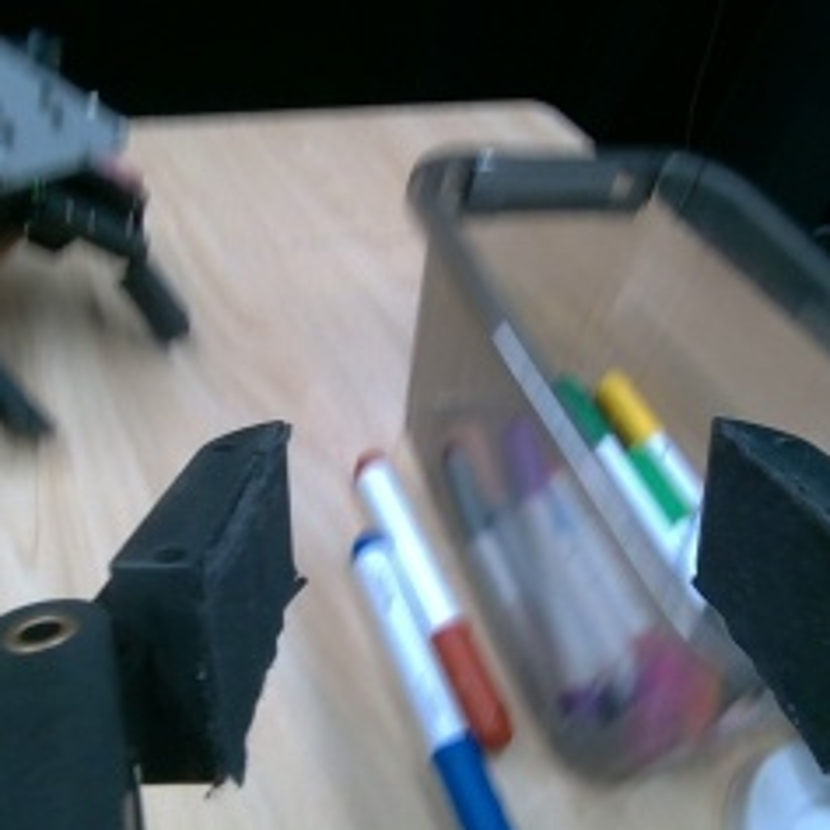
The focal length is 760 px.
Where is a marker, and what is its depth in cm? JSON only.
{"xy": [432, 600], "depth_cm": 29.5}
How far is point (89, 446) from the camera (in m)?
0.327
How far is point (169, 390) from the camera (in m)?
0.358
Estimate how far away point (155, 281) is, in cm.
36.0
